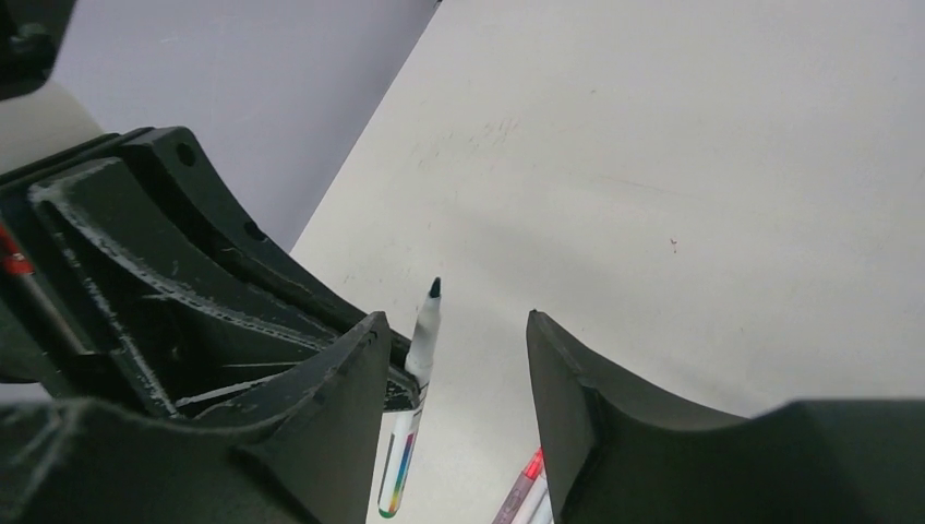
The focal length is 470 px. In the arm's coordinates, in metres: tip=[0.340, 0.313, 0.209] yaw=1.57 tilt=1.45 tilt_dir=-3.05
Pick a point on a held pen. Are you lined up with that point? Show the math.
Held pen: pixel (421, 333)
Where the gripper would land if it went straight down: (662, 429)
Error right in the picture ≈ -0.020 m
Error up in the picture ≈ 0.003 m
Picture right, in the arm's axes = (cos(yaw), sin(yaw)) = (cos(1.57), sin(1.57)) = (0.001, 1.000)
Picture up, in the arm's axes = (-sin(yaw), cos(yaw)) = (-1.000, 0.001)
Move = error right × picture right + error up × picture up = -0.020 × (0.001, 1.000) + 0.003 × (-1.000, 0.001) = (-0.003, -0.020) m
Target = tip + move = (0.340, 0.313) + (-0.003, -0.020) = (0.337, 0.293) m
Distance to move = √((-0.003)² + (-0.020)²) = 0.02022 m
Lined up (within 0.02 m)? 0.02022 ≥ 0.02, so no
